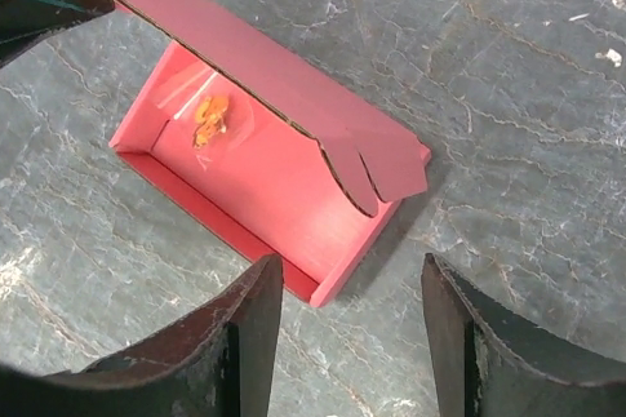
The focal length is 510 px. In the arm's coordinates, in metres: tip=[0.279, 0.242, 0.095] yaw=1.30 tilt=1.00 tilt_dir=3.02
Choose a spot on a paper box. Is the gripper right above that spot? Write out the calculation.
Paper box: at (278, 158)
Spot straight below the gripper: (392, 263)
Error right in the picture ≈ -0.053 m
Error up in the picture ≈ 0.051 m
Picture right, in the arm's axes = (cos(yaw), sin(yaw)) = (cos(1.30), sin(1.30)) = (0.267, 0.964)
Picture up, in the arm's axes = (-sin(yaw), cos(yaw)) = (-0.964, 0.267)
Move = error right × picture right + error up × picture up = -0.053 × (0.267, 0.964) + 0.051 × (-0.964, 0.267) = (-0.063, -0.037) m
New position = tip + move = (0.279, 0.242) + (-0.063, -0.037) = (0.216, 0.205) m
Length of the move = √((-0.063)² + (-0.037)²) = 0.073 m
Lined up (within 0.02 m)? 0.073 ≥ 0.02, so no
